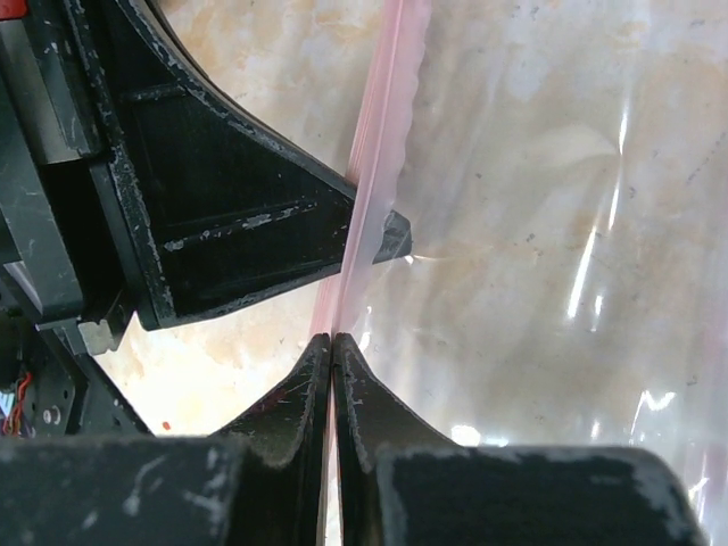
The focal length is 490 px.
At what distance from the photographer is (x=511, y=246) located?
0.545 ft

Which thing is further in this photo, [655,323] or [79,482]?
[655,323]

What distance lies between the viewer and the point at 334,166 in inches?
8.25

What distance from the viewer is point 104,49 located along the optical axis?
11.1 cm

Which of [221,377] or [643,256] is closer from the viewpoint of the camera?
[643,256]

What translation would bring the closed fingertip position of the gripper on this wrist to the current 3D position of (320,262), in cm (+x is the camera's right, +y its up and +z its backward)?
(-0.5, 2.5, -1.0)

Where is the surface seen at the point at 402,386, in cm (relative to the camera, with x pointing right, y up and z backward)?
(1.5, -4.4, -19.0)

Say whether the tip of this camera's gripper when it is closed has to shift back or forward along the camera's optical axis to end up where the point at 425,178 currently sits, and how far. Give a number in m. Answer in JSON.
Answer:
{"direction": "forward", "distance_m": 0.036}

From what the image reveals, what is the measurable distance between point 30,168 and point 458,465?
113 mm

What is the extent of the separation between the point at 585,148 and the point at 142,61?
5.02 inches

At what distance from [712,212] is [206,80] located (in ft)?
0.46

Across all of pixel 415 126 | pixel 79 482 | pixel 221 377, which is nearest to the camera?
pixel 79 482

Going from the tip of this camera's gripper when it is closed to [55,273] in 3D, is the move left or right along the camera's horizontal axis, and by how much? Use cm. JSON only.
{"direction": "left", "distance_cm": 6.4}

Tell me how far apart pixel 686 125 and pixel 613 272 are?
0.04 metres

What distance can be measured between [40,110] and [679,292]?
6.57 inches

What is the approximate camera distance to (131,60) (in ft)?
0.39

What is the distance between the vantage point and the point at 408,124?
188 millimetres

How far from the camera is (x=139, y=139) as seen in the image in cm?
12.5

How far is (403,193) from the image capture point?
190mm

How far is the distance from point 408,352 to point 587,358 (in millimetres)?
63

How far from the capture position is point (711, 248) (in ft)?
0.44

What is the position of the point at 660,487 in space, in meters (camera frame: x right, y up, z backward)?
(0.019, -0.014, -0.032)

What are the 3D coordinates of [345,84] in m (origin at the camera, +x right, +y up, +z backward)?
(-0.008, 0.079, -0.207)

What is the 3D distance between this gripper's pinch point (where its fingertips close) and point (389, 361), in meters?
0.05

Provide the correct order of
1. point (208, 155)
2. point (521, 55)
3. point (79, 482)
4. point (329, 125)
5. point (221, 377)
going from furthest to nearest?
point (221, 377)
point (329, 125)
point (521, 55)
point (208, 155)
point (79, 482)

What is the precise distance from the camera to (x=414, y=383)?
0.19 meters
